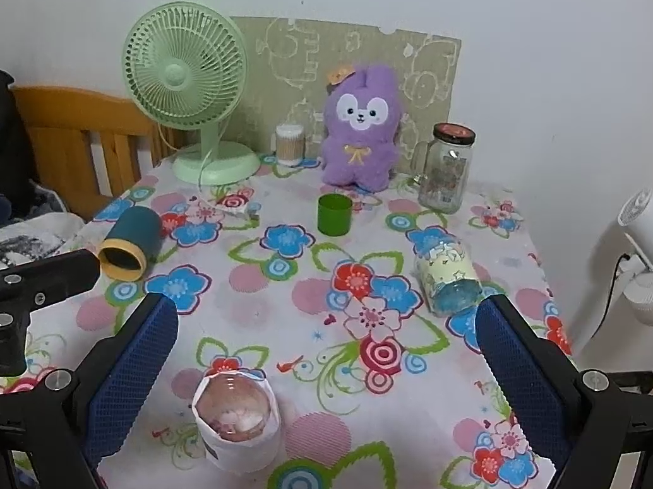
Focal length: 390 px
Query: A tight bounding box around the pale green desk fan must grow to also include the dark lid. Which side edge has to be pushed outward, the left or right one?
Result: Right.
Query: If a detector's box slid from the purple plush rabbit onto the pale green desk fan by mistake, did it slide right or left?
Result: Left.
